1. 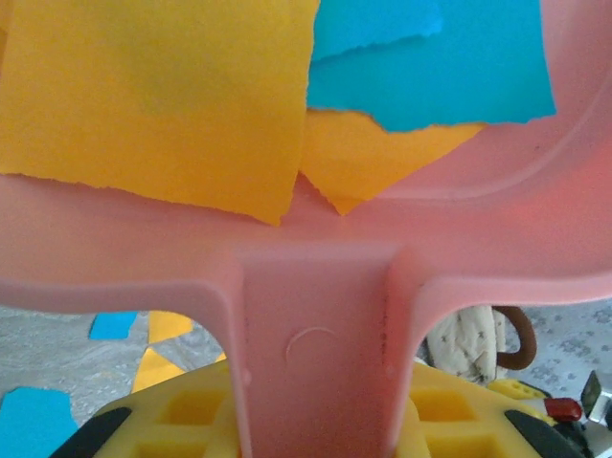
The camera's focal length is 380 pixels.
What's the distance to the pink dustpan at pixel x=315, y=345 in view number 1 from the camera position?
Depth: 2.3 inches.
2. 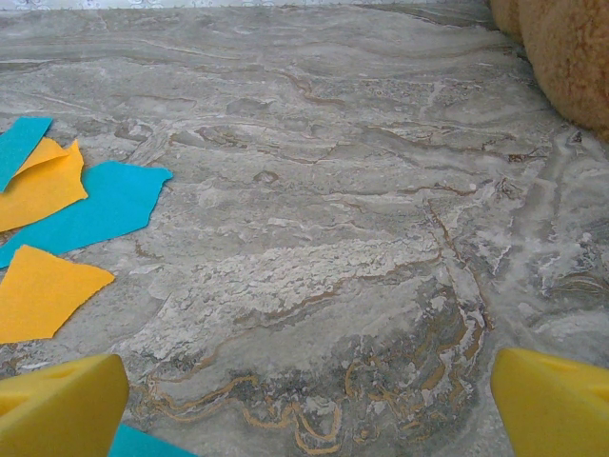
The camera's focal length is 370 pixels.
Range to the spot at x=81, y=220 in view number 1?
Estimated at 2.5 inches.
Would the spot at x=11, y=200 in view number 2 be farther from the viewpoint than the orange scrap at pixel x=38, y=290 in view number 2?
Yes
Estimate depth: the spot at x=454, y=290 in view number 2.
Approximately 7.0 inches.
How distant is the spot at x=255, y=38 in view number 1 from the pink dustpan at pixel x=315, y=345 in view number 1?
2.1 inches
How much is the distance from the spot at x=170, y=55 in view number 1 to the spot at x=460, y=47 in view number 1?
Approximately 2.1 inches.
